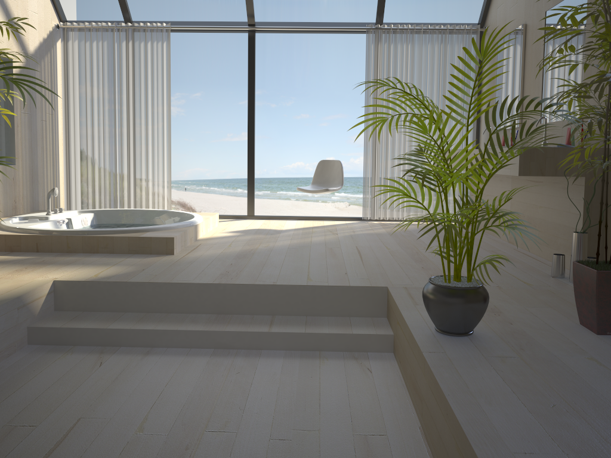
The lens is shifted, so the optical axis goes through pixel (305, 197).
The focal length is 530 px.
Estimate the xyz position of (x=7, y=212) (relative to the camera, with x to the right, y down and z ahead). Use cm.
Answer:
(-271, 14, 480)

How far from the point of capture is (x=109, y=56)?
5.66 meters

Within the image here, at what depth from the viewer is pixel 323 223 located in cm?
560

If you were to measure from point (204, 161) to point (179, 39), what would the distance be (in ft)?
11.7

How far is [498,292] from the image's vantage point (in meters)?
2.77

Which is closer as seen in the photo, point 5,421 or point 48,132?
point 5,421

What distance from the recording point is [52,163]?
18.4 feet

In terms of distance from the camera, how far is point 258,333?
2621 mm

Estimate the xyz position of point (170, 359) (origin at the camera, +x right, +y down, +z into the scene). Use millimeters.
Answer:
(-638, 765, 2492)

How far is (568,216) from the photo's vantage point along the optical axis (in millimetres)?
3376

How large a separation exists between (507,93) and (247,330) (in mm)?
3462

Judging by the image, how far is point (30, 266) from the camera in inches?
128

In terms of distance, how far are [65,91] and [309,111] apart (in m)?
10.7

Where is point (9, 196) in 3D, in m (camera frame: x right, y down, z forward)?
(-2.71, -0.01, 4.83)

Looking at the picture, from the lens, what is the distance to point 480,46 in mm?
5657

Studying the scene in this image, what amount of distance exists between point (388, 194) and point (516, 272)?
2.50 meters

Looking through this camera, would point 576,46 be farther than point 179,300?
Yes

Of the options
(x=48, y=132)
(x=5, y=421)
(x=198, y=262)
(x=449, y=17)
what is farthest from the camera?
(x=449, y=17)

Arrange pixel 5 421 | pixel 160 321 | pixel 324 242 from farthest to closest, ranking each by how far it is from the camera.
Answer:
pixel 324 242
pixel 160 321
pixel 5 421

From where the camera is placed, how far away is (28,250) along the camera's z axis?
3.73 meters

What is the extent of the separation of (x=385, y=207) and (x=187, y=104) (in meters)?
11.0

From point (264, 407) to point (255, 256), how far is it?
5.67 ft

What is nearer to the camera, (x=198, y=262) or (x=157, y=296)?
(x=157, y=296)
